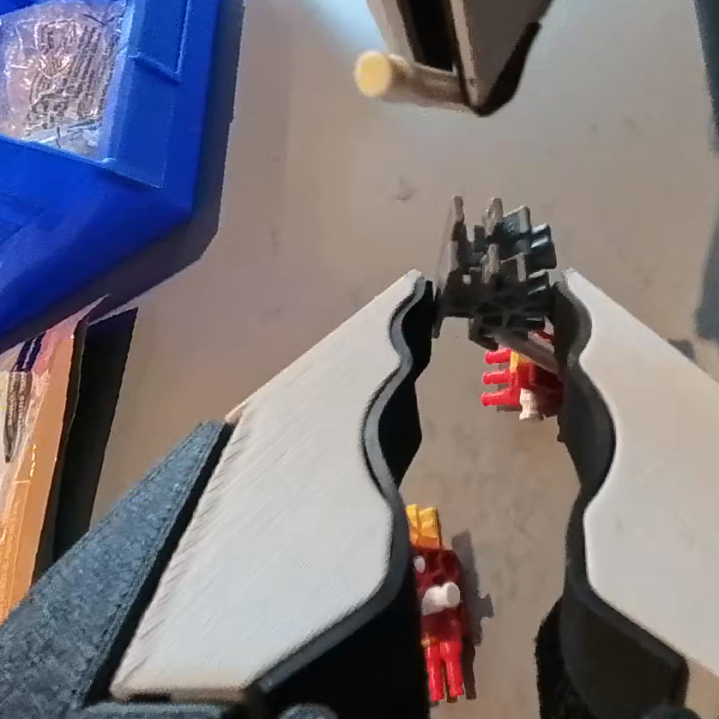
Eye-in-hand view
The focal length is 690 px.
The distance between the lens and the blue bin at (17, 100) is 434 millimetres.
The distance between the lens and the grey table at (302, 243) is 294 millimetres.
The distance between the lens and point (358, 689) is 72 millimetres.
The distance between the lens and point (256, 575) is 76 millimetres.
